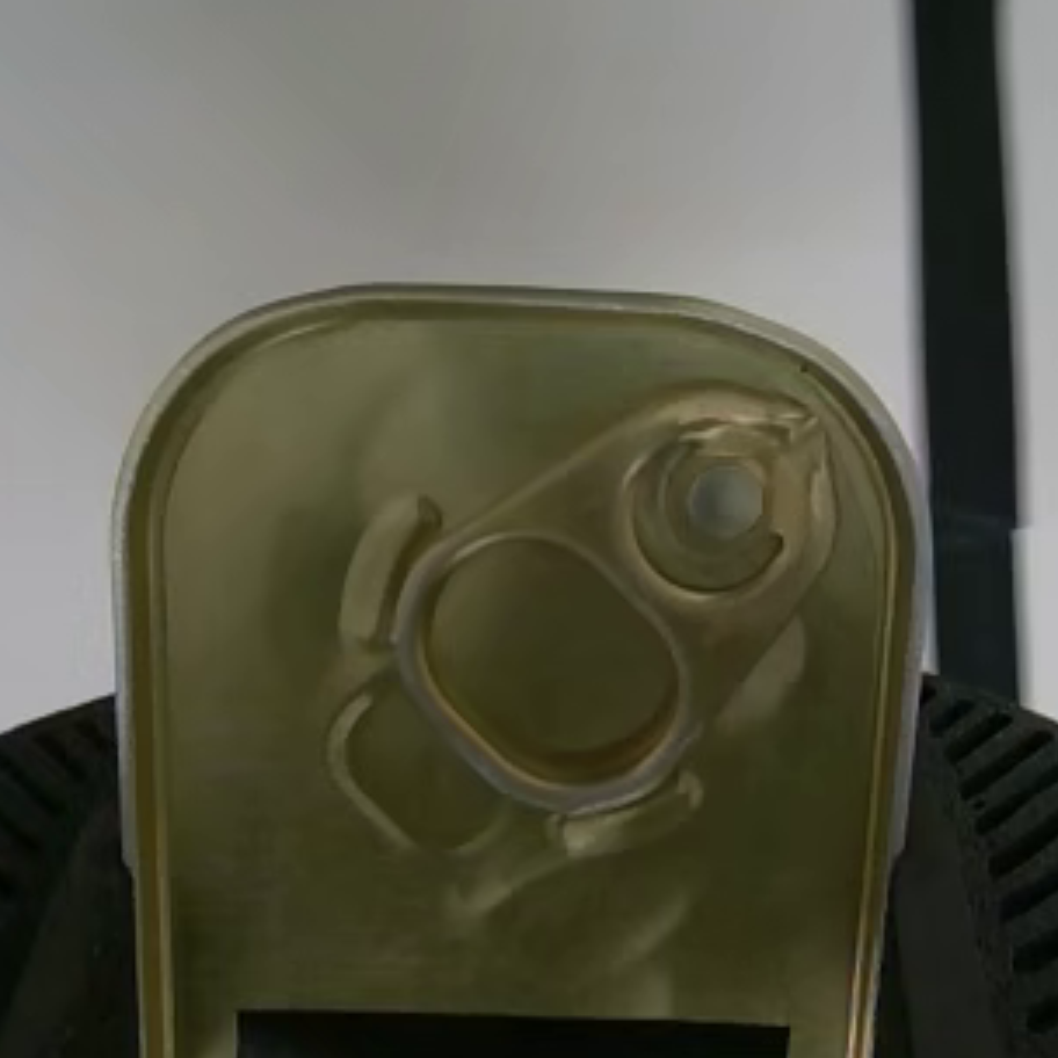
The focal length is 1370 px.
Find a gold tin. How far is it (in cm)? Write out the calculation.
Pixel: (520, 589)
Opposite edges: (137, 875), (885, 875)
Size in pixels = 885 - 137 = 748 px
Actual size ≈ 5.0 cm
Depth = focal length * actual size / size in pixels = 1370 * 5.0 / 748 = 9.2 cm
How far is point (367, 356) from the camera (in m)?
0.087
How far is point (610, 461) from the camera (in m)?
0.089
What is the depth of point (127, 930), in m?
0.091
